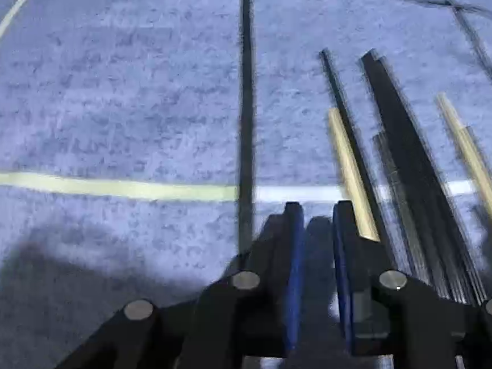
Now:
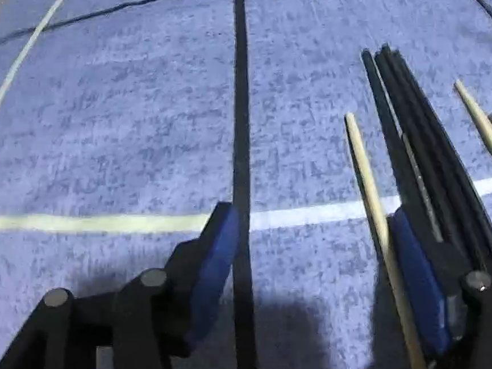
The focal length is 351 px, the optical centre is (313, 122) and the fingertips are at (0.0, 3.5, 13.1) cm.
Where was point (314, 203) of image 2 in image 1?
[314, 184]
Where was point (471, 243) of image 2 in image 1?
[439, 236]
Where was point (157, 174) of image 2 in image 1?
[164, 143]
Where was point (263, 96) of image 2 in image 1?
[269, 81]
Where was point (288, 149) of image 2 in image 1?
[290, 133]
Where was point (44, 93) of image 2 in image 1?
[41, 48]
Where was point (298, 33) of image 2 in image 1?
[301, 26]
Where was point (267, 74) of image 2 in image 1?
[273, 60]
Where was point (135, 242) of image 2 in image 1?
[140, 208]
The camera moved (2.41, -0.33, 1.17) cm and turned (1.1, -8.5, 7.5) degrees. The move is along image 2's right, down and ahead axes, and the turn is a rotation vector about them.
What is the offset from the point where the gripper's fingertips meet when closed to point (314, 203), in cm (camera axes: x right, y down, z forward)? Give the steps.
Match in image 1: (314, 184)
Lens distortion: small
With the camera's turn undone = (314, 184) rotated by (-1.1, 8.5, -7.5) degrees = (375, 188)
Disparity in x = 375 - 314 = 61 px
Pixels from centre = 375 - 313 = 62 px
Depth = (focal length · move right - pixels from centre · move ahead) / disparity = (351 · 2.41 - 62 · 1.17) / 61 = (845.91 - 72.54) / 61 = 773.37 / 61 = 12.7 cm
Right of the camera = (x - centre x) · depth / focal length = (314 - 313) · 12.7 / 351 = 0.0 cm
Down from the camera = (y - centre y) · depth / focal length = (203 - 122) · 12.7 / 351 = 2.9 cm
Offset = (right, down, depth) - fingertips = (0.0, 2.9, 12.7) - (0.0, 3.5, 13.1) = (0.0, -0.6, -0.4) cm
If I closed now, would that point be between the fingertips? yes
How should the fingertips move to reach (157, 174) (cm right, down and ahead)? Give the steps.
Match in image 1: (164, 143)
Lens distortion: large, but it has little effect on this depth
With the camera's turn undone = (164, 143) rotated by (-1.1, 8.5, -7.5) degrees = (226, 164)
Disparity in x = 226 - 157 = 69 px
Pixels from centre = 226 - 313 = -87 px
Depth = (focal length · move right - pixels from centre · move ahead) / disparity = (351 · 2.41 - (-87) · 1.17) / 69 = (845.91 - (-101.79)) / 69 = 947.7 / 69 = 13.7 cm
Right of the camera ≈ -6.6 cm
Down from the camera ≈ 2.2 cm
Offset = (right, down, depth) - fingertips = (-6.6, 2.2, 13.7) - (0.0, 3.5, 13.1) = (-6.6, -1.3, 0.6) cm
If I closed now, would that point be between the fingertips? no
